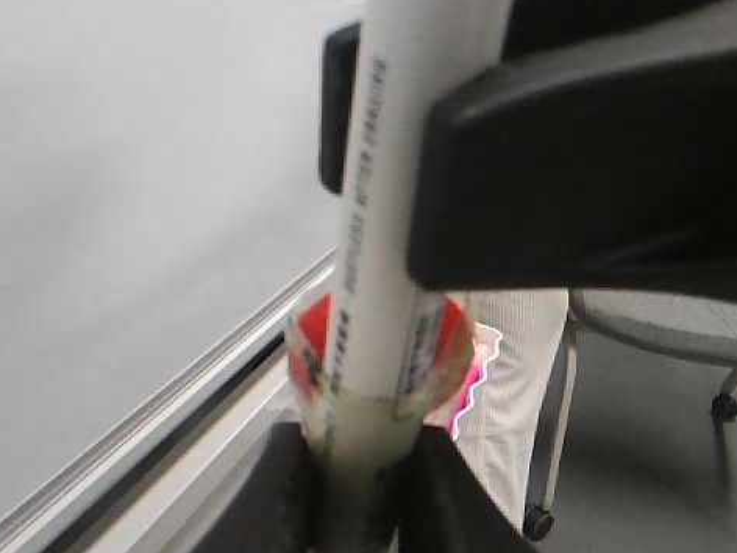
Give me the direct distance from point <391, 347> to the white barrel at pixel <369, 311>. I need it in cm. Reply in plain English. About 0.7 cm.
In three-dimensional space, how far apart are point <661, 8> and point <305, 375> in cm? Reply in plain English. About 7.7 cm.
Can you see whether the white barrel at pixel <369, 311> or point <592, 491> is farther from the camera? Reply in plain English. Point <592, 491>, by depth.
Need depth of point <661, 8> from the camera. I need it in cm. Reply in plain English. 10.8 cm, roughly.
